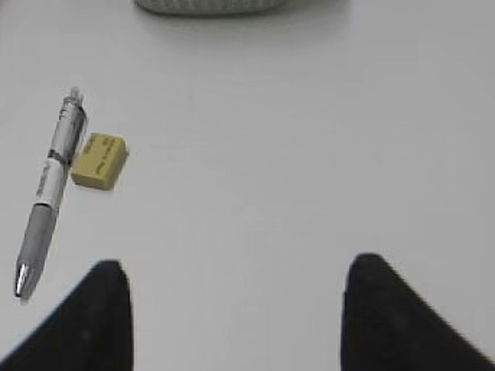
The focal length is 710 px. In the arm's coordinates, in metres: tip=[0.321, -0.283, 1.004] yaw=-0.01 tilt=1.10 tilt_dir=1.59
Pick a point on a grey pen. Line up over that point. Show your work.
Grey pen: pixel (72, 119)
Going straight down, the gripper lands: below the picture
Gap right in the picture ≈ -0.106 m
Gap up in the picture ≈ 0.236 m
Picture right, in the arm's axes = (cos(yaw), sin(yaw)) = (cos(-0.01), sin(-0.01)) = (1.000, -0.010)
Picture up, in the arm's axes = (-sin(yaw), cos(yaw)) = (0.010, 1.000)
Move = gap right · picture right + gap up · picture up = -0.106 · (1.000, -0.010) + 0.236 · (0.010, 1.000) = (-0.104, 0.237) m
Goal = tip + move = (0.321, -0.283) + (-0.104, 0.237) = (0.217, -0.046) m
Distance to move = √((-0.104)² + 0.237²) = 0.259 m
Lined up before the move (within 0.02 m)? 0.259 ≥ 0.02, so no
